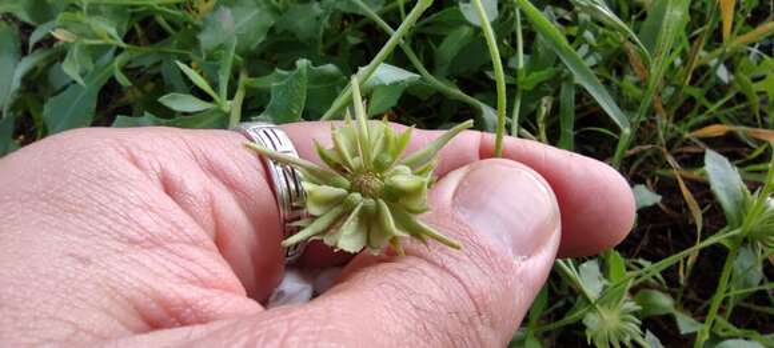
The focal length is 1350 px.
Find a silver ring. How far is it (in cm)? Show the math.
Position in the image: (282, 180)
Endpoints: (264, 123), (300, 255)
Size in pixels = √((300 − 264)² + (255 − 123)²) = 137 px
True size ≈ 2.1 cm
Distance = focal length × true size ÷ size in pixels = 1350 × 2.1 ÷ 137 = 20.7 cm
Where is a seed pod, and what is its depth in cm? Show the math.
Position in the image: (366, 184)
Endpoints: (307, 198), (470, 126)
Size in pixels = √((470 − 307)² + (198 − 126)²) = 178 px
True size ≈ 2.5 cm
Distance = focal length × true size ÷ size in pixels = 1350 × 2.5 ÷ 178 = 19.0 cm
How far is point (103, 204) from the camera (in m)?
0.19
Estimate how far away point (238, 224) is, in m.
0.21
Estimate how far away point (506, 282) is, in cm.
19.2
